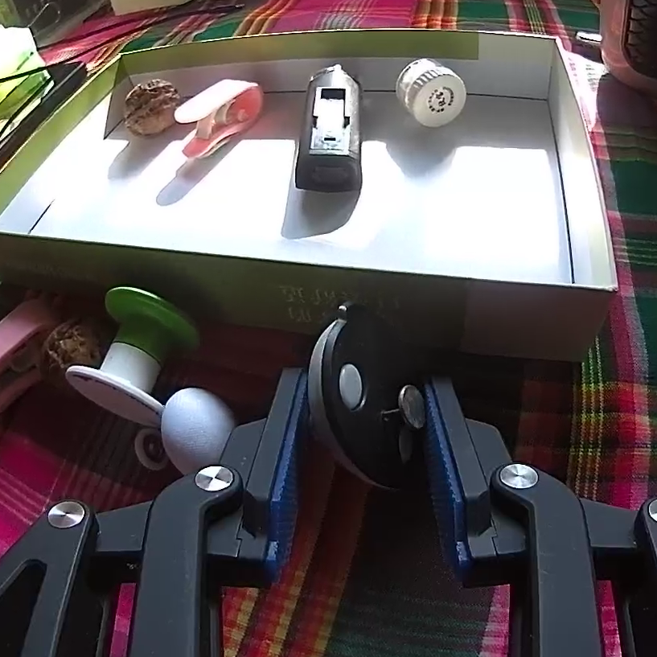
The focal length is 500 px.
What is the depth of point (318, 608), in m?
0.100
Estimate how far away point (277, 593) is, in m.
0.104
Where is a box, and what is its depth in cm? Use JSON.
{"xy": [472, 232], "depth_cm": 17.3}
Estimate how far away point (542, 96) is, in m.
0.222
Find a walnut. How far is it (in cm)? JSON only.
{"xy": [150, 105], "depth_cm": 22.5}
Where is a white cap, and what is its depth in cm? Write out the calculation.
Location: (432, 91)
Edges: (406, 67), (456, 117)
Apparent span = √((456 - 406)² + (117 - 67)²) = 71 px
Actual span ≈ 3.1 cm
Depth = focal length × actual span / apparent span = 500 × 3.1 / 71 = 21.8 cm
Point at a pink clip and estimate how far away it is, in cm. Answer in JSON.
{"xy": [226, 105], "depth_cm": 21.9}
